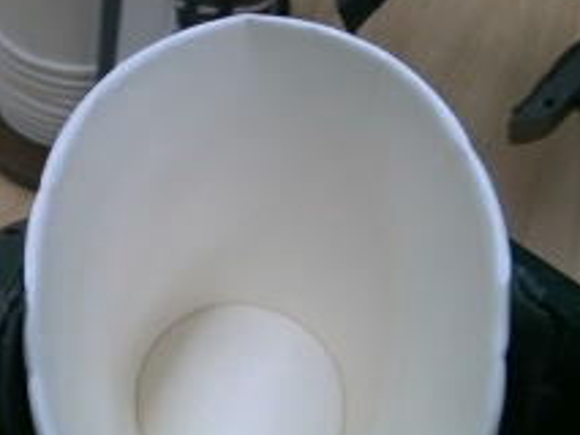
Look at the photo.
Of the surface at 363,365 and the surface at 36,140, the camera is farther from the surface at 36,140.
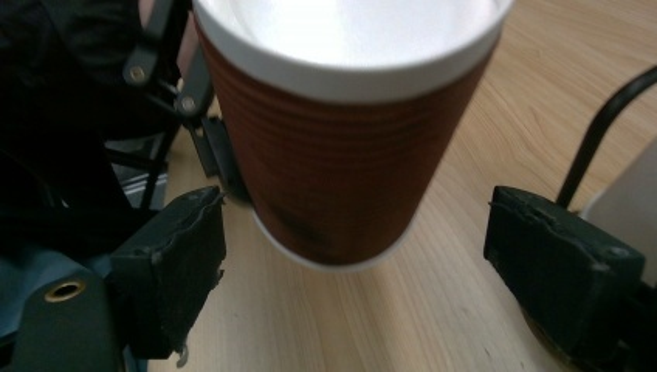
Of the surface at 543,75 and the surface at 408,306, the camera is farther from the surface at 543,75.
